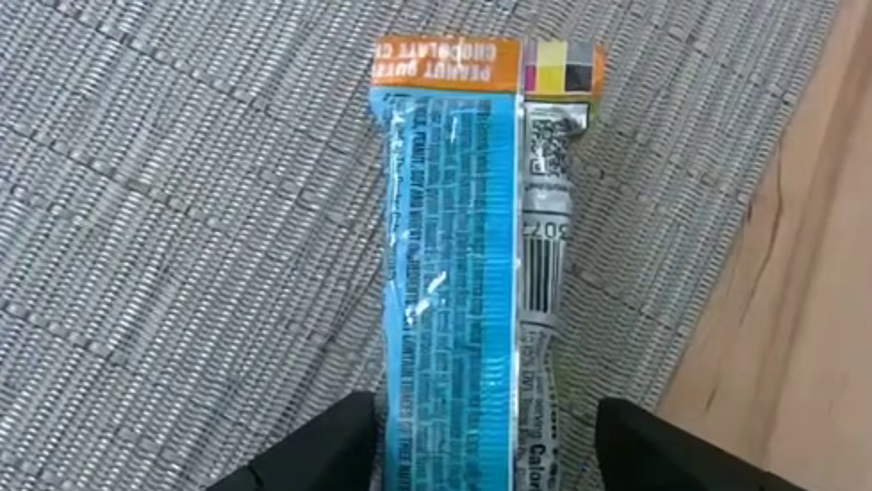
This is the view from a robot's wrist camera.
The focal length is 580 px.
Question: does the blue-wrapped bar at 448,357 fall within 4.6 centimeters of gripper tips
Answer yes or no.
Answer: yes

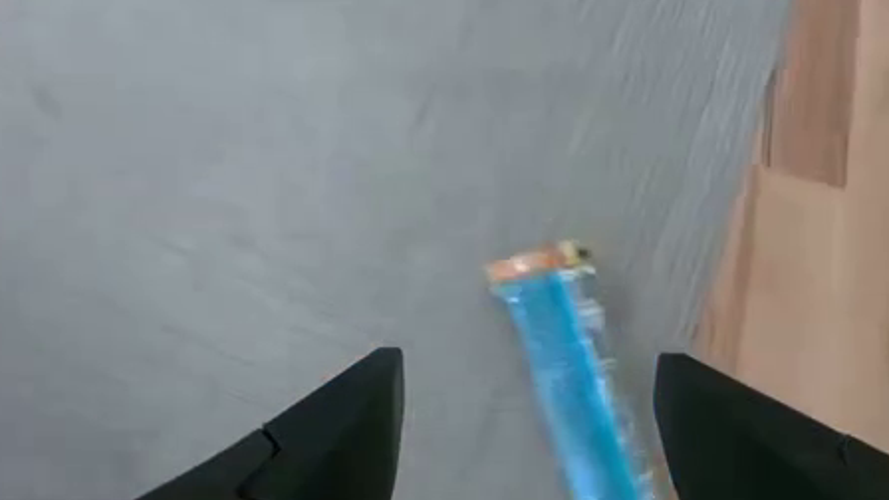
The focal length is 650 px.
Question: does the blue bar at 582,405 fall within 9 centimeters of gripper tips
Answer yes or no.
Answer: no

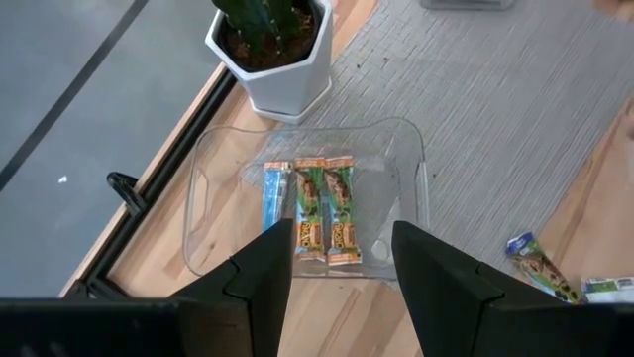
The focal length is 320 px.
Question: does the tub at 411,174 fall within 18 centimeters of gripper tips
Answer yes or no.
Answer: no

